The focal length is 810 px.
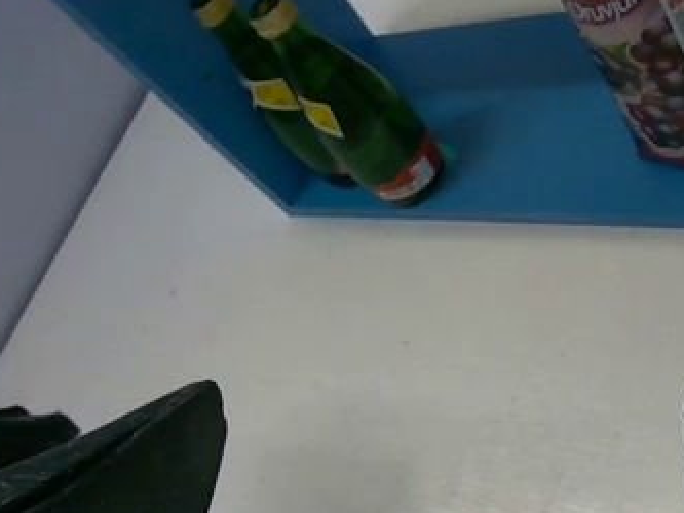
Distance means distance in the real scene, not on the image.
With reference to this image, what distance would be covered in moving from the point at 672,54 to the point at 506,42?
0.902 ft

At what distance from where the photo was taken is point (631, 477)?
1.396ft

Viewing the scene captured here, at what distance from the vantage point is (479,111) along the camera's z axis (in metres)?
0.642

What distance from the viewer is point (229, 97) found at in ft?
2.164

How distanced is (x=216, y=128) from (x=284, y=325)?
0.161 metres

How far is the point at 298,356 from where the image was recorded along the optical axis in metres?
0.627

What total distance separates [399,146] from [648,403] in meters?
0.256

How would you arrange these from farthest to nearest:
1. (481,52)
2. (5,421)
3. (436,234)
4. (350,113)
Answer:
(481,52) > (436,234) > (350,113) > (5,421)

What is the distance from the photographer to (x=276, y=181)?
27.71 inches

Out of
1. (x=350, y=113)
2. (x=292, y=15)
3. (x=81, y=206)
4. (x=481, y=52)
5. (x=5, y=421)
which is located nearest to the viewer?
(x=5, y=421)

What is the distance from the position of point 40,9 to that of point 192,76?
404 millimetres

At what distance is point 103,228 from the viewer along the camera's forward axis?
0.897 meters

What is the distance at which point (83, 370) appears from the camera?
0.783 m

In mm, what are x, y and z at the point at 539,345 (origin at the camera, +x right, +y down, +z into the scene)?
(126, 57, 506)

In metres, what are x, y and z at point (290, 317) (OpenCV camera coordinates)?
(-0.039, 0.049, 0.656)

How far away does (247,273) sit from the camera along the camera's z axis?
71.6 centimetres

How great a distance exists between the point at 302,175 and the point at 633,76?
0.352 m

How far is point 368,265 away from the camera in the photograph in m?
0.635

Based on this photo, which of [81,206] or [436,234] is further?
[81,206]

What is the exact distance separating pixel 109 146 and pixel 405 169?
0.523 metres

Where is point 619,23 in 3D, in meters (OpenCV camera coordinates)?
(0.139, -0.118, 0.397)

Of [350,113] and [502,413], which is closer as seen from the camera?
[502,413]

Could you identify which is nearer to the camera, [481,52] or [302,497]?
[302,497]
